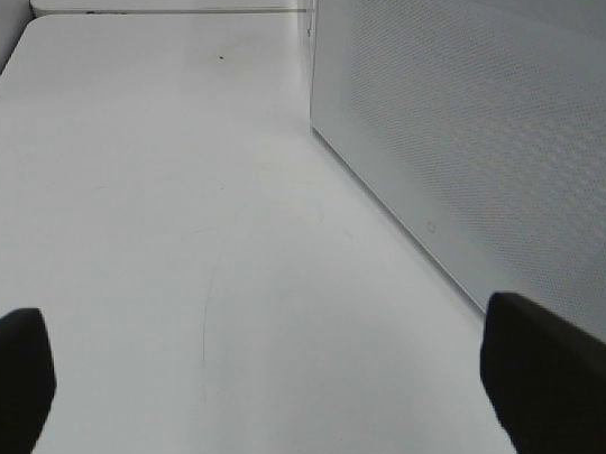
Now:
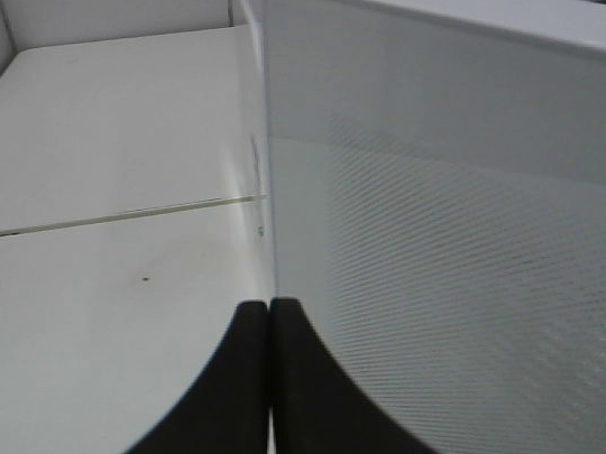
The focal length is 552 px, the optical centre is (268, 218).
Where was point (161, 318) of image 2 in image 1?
[230, 84]
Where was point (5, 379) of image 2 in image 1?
[127, 105]
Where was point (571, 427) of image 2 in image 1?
[448, 113]
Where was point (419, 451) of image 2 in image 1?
on the gripper
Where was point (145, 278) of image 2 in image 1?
[221, 57]
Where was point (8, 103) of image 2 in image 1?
out of view
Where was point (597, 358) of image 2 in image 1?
[461, 70]
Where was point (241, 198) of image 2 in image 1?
[297, 9]
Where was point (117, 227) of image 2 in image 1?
[200, 18]
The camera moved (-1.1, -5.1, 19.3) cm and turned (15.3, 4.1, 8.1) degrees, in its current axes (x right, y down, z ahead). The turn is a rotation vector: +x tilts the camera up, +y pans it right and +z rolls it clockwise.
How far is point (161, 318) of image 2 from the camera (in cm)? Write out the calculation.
Match in image 1: (230, 84)
Lens distortion: small
With the camera's turn undone = (230, 84) rotated by (-15.3, -4.1, -8.1) degrees = (184, 242)
Parallax in y = 242 − 318 = -76 px
Pixels from centre = 242 − 218 = 24 px
Depth = (focal length × move down − pixels from centre × move ahead) / parallax = (552 × (-5.1) − 24 × 19.3) / (-76) = (-2815.2 − 463.2) / (-76) = -3278.4 / (-76) = 43.1 cm
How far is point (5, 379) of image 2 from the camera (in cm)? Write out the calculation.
Match in image 1: (127, 105)
Lens distortion: small
With the camera's turn undone = (127, 105) rotated by (-15.3, -4.1, -8.1) degrees = (82, 277)
Parallax in y = 277 − 379 = -102 px
Pixels from centre = 277 − 218 = 59 px
Depth = (focal length × move down − pixels from centre × move ahead) / parallax = (552 × (-5.1) − 59 × 19.3) / (-102) = (-2815.2 − 1138.7) / (-102) = -3953.9 / (-102) = 38.8 cm
